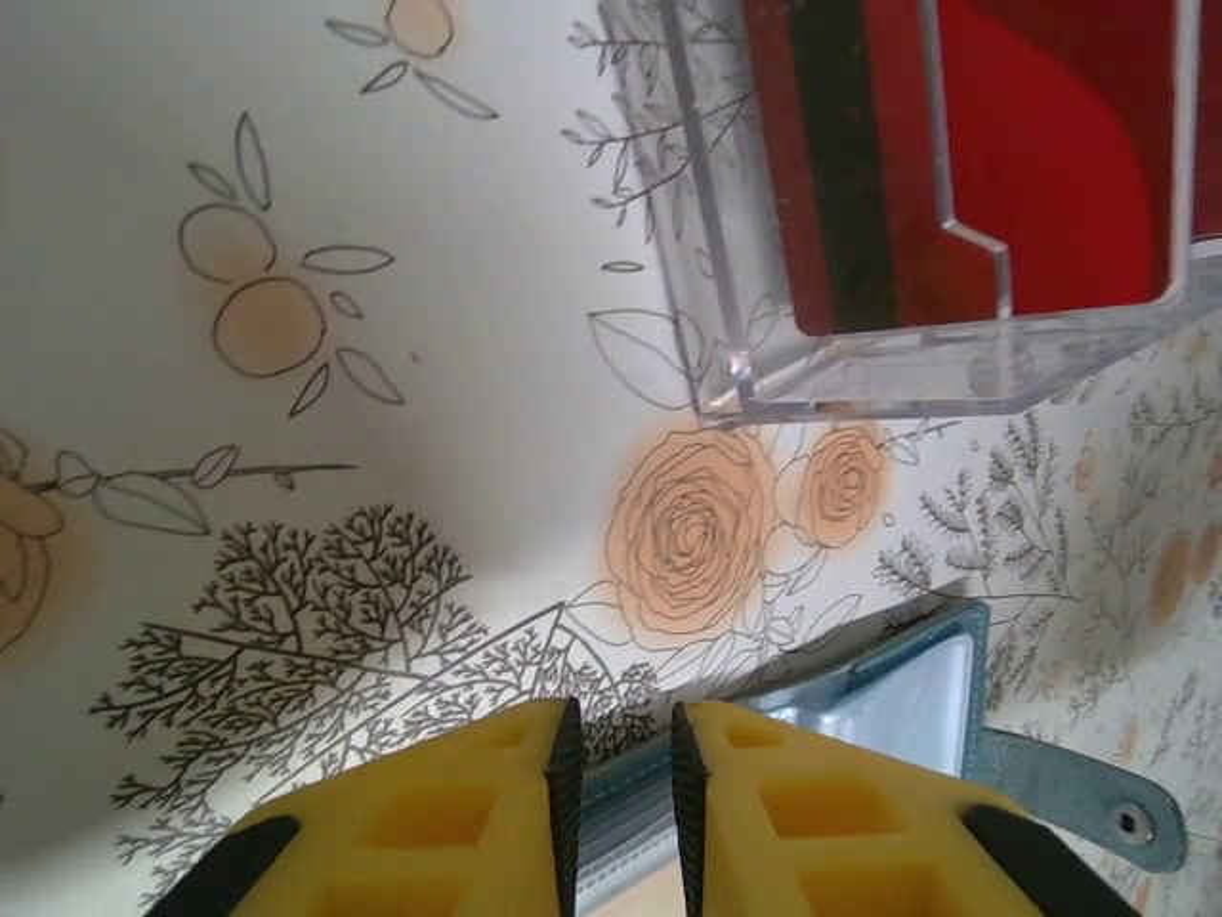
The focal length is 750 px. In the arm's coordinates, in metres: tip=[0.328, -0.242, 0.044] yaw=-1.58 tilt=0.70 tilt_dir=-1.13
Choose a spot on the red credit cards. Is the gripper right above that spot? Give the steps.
Red credit cards: at (993, 153)
Spot straight below the gripper: (519, 656)
Error right in the picture ≈ 0.056 m
Error up in the picture ≈ 0.075 m
Picture right, in the arm's axes = (cos(yaw), sin(yaw)) = (cos(-1.58), sin(-1.58)) = (-0.009, -1.000)
Picture up, in the arm's axes = (-sin(yaw), cos(yaw)) = (1.000, -0.009)
Move = error right · picture right + error up · picture up = 0.056 · (-0.009, -1.000) + 0.075 · (1.000, -0.009) = (0.074, -0.057) m
New position = tip + move = (0.328, -0.242) + (0.074, -0.057) = (0.402, -0.299) m
Length of the move = √(0.074² + (-0.057)²) = 0.093 m
Lined up (within 0.02 m)? 0.093 ≥ 0.02, so no
